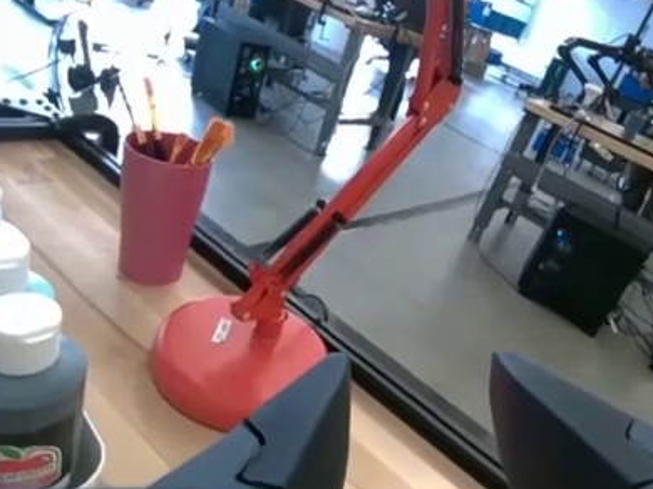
In what sideways direction, relative to this photo, does the red cup have to be moved to line up with the gripper?
A. left
B. right
B
Gripper stays still; the white cap at [20, 315] moves. Left or right in the image to align?
A. right
B. left
A
The white cap at [20, 315] is the goal; which way does the red cup move relative to the camera: farther or closer?
A. farther
B. closer
B
Image-space vertical direction of the white cap at [20, 315] relative to the red cup: up or down?
A. up
B. down
B
